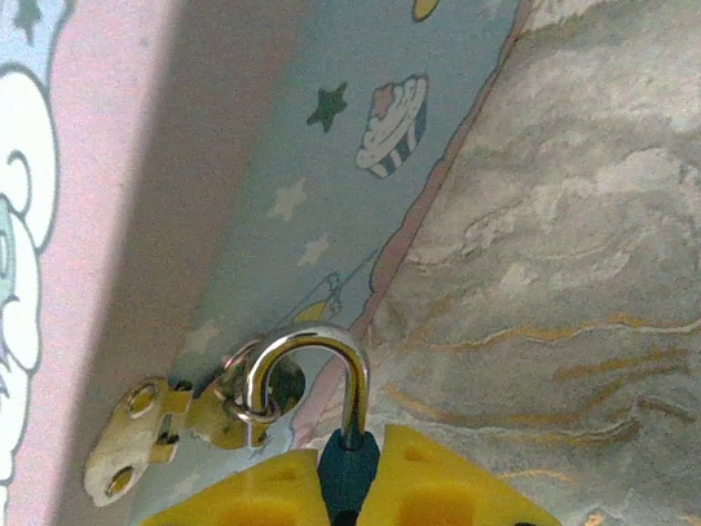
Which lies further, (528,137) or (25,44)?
(528,137)

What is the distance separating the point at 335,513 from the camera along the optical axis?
7.4cm

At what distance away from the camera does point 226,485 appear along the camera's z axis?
73 millimetres

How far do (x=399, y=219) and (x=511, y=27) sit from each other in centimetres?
3.9

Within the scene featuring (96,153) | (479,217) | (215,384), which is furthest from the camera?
(479,217)

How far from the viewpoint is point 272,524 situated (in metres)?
0.071

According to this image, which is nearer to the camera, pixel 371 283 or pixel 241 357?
pixel 241 357

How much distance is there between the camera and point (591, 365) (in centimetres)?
9.5

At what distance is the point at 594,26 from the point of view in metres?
0.088

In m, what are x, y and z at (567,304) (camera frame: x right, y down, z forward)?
(0.041, 0.008, 0.096)

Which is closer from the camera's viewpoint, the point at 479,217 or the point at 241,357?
the point at 241,357

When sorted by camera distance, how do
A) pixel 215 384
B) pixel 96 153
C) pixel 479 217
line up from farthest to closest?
pixel 479 217, pixel 215 384, pixel 96 153

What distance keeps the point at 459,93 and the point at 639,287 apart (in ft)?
0.151

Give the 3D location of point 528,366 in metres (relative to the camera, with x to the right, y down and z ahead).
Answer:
(0.036, 0.021, 0.101)

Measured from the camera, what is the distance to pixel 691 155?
0.271 feet

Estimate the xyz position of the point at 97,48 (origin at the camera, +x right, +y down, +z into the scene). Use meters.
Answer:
(-0.021, -0.018, 0.042)

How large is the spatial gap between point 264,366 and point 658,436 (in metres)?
0.071

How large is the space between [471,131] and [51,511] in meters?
0.095

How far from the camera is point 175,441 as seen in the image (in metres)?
0.076

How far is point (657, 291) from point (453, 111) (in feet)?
0.154

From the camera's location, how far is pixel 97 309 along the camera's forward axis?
1.95 inches

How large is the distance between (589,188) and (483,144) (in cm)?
2.2

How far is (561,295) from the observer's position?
3.79 inches
